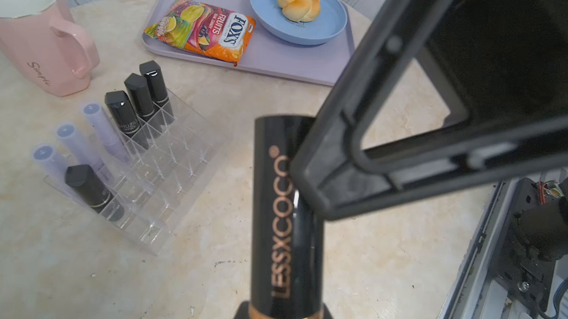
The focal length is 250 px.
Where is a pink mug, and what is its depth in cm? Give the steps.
Position in the image: (23, 32)
Edge pixels: (4, 54), (63, 1)
Apparent size = √((63 − 4)² + (54 − 1)²) = 79 px
Actual size ≈ 7.8 cm
Distance = focal length × actual size / apparent size = 250 × 7.8 / 79 = 24.7 cm
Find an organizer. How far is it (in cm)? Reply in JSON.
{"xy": [179, 160], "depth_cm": 31.6}
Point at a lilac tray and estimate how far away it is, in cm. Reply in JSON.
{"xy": [295, 59], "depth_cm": 45.1}
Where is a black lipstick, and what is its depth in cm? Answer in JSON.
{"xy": [286, 218], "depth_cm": 6.9}
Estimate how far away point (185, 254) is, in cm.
26.7
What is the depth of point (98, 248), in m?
0.25
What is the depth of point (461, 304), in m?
0.30
